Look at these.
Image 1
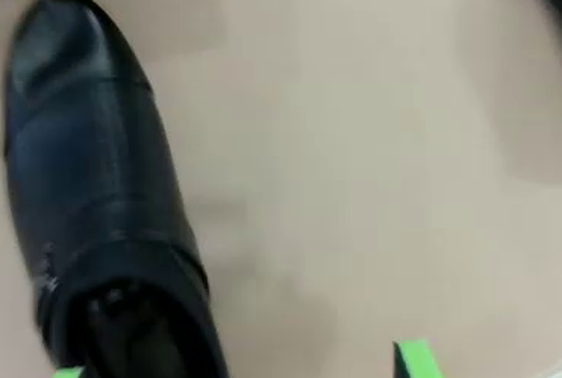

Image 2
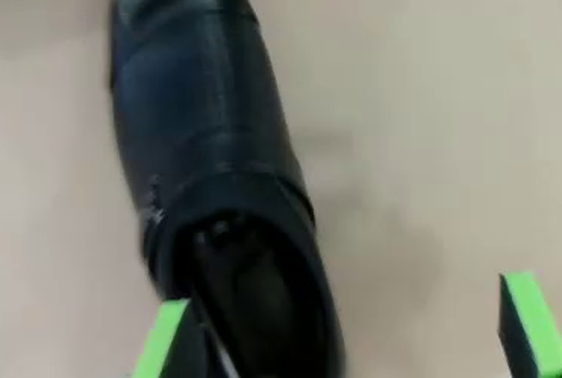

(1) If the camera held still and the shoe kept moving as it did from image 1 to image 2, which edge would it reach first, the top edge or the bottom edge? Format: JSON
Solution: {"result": "the top edge"}
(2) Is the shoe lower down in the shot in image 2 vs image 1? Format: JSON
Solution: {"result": "no"}
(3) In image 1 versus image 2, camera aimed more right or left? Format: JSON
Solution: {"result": "right"}
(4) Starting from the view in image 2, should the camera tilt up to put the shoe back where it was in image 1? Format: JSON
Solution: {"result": "yes"}
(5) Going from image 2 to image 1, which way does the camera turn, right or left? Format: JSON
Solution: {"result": "right"}
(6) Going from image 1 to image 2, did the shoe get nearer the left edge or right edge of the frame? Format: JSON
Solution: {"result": "right edge"}
